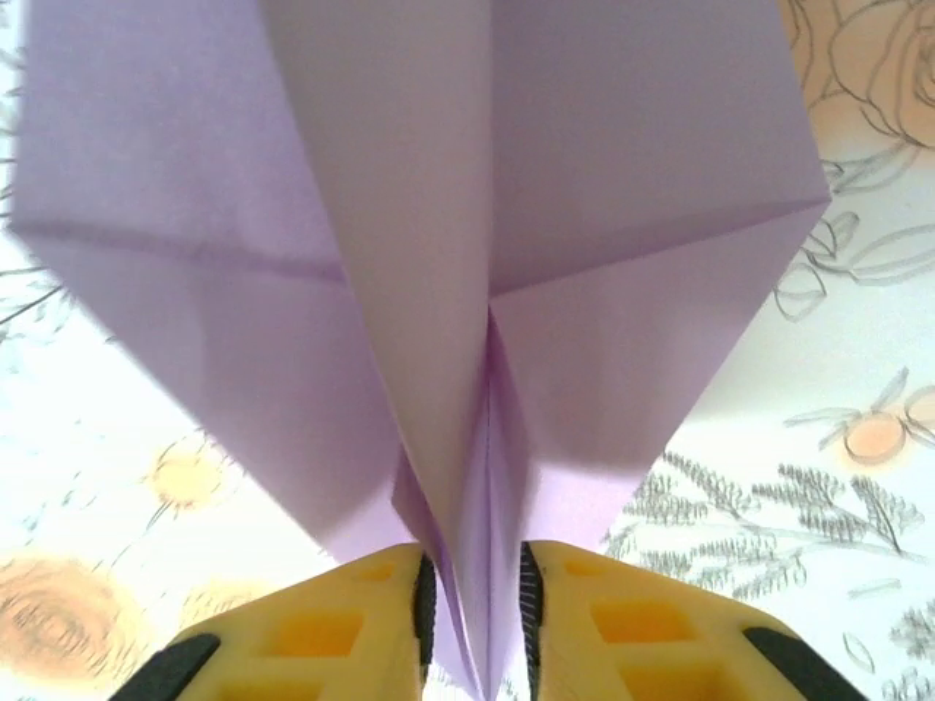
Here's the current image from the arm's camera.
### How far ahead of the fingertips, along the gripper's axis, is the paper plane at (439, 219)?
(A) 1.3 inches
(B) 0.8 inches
(B) 0.8 inches

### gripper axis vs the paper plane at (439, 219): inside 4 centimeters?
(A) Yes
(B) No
(B) No

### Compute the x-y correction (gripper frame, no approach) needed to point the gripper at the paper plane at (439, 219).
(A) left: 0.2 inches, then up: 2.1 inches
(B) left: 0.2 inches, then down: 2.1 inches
(A) left: 0.2 inches, then up: 2.1 inches

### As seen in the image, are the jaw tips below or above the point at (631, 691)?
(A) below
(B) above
(B) above

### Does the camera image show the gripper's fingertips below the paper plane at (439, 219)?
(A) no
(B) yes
(B) yes

